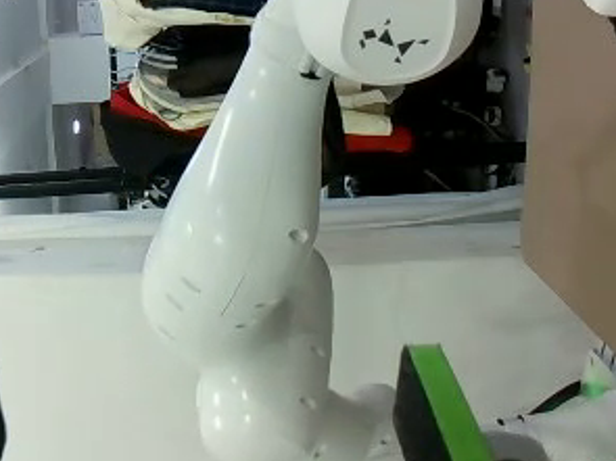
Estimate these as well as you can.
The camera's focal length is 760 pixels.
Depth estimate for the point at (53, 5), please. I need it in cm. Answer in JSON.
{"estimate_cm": 568.0}
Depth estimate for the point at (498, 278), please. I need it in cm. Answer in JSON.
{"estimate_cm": 202.6}
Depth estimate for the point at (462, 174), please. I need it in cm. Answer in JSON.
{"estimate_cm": 265.3}
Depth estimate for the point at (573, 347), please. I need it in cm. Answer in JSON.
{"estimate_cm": 212.2}
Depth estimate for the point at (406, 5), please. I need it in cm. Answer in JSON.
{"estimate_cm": 32.0}
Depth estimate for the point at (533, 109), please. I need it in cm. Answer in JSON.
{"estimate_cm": 90.6}
